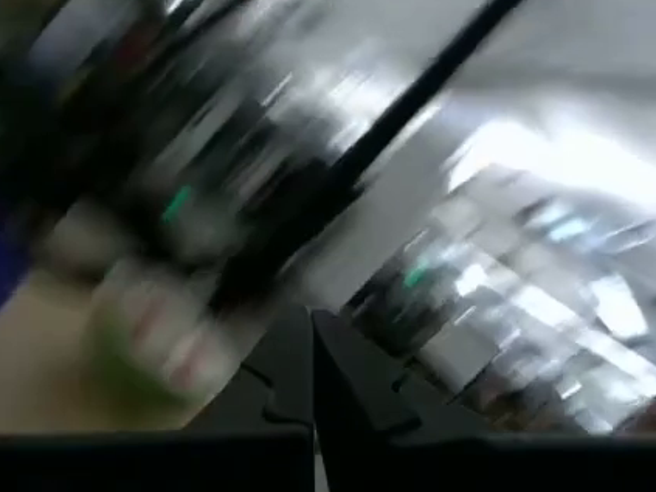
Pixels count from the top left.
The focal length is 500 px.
Input: Check the photo: how much farther is the point at (141, 385) than the point at (397, 367)? (Unit: centimeters) Roughly is fine.
Output: 31 cm
Input: Range to the point at (279, 390)? (Unit: centimeters) Roughly is fine.
Output: 7 cm
Input: If I'm looking through this camera, how far away is the point at (349, 399)? (Unit: centimeters) Roughly is fine.
Output: 7 cm
Input: depth from camera for the point at (391, 418)
(Unit: centimeters) Roughly is fine.
Output: 6 cm
Input: Measure how far the point at (255, 363) and the point at (379, 418) are from each other. (Unit: centimeters) Roughly is fine.
Output: 2 cm
Input: Along the viewing direction, how far away is the point at (379, 418)? (Unit: centimeters) Roughly is fine.
Output: 6 cm
